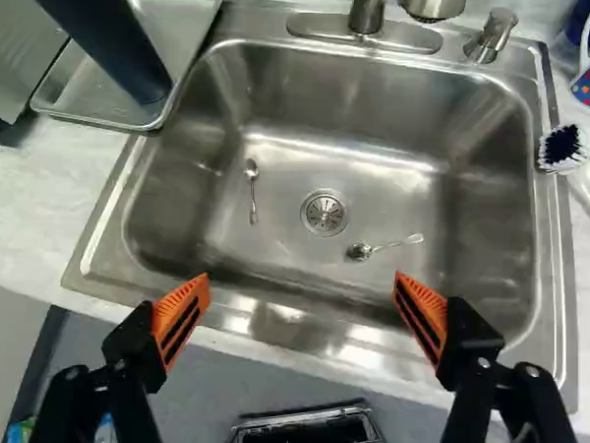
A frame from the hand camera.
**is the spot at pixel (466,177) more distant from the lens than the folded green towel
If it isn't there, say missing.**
missing

